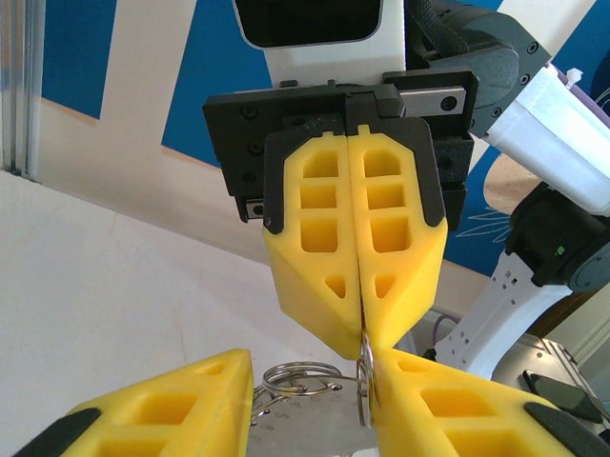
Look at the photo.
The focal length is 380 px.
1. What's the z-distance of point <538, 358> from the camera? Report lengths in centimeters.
88.0 cm
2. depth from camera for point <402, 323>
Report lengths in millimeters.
98 mm
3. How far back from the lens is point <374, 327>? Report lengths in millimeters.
89 mm
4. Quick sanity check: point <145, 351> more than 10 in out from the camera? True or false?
True
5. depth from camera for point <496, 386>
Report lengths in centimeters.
7.0 cm
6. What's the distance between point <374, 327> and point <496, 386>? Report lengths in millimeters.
28 mm
